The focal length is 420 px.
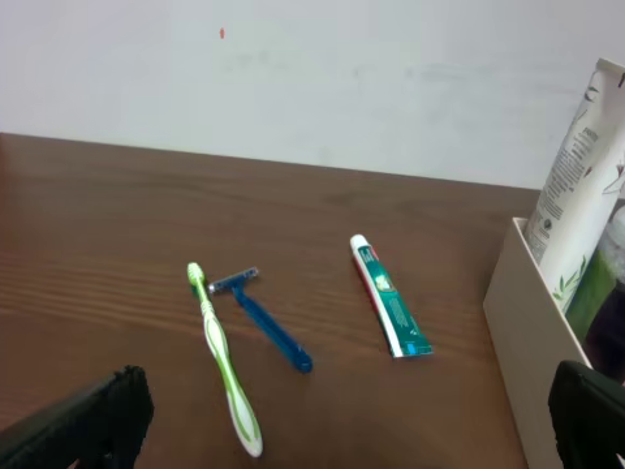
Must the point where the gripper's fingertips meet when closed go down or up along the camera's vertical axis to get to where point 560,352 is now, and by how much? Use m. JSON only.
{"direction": "down", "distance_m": 0.031}

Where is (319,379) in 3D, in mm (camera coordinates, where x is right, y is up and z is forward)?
(5, -102, 298)

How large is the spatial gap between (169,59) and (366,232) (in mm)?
355

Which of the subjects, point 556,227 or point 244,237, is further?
point 244,237

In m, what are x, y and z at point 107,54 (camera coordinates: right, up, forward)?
(-0.274, 0.242, 0.582)

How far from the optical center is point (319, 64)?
0.547m

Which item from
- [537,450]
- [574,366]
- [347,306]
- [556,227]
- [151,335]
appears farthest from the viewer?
[347,306]

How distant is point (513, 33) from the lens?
493 mm

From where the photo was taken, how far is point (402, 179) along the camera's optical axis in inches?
23.64

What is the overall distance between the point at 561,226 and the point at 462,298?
5.14 inches

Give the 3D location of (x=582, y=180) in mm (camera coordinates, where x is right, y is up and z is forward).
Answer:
(168, 34, 251)

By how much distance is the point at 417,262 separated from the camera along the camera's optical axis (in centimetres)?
42.4

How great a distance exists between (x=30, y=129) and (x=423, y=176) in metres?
0.593

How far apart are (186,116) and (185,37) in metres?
0.106

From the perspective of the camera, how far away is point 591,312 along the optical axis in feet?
0.928

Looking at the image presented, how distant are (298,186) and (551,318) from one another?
374 mm

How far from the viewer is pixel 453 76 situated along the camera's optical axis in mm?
529

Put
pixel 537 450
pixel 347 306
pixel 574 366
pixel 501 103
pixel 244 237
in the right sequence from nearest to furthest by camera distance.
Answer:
1. pixel 574 366
2. pixel 537 450
3. pixel 347 306
4. pixel 244 237
5. pixel 501 103

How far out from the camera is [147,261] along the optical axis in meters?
0.408

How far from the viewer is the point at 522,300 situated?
281mm

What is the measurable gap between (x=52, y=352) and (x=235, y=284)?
0.140 meters

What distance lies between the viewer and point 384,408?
0.917 ft

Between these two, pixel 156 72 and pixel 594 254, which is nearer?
pixel 594 254

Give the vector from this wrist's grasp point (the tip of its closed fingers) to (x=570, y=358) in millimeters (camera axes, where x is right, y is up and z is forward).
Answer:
(131, -32, 117)

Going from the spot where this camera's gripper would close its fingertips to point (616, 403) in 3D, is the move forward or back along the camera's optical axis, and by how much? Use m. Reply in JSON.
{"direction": "back", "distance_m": 0.025}

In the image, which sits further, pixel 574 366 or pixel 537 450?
pixel 537 450

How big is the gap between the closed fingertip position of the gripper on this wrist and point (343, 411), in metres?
0.200
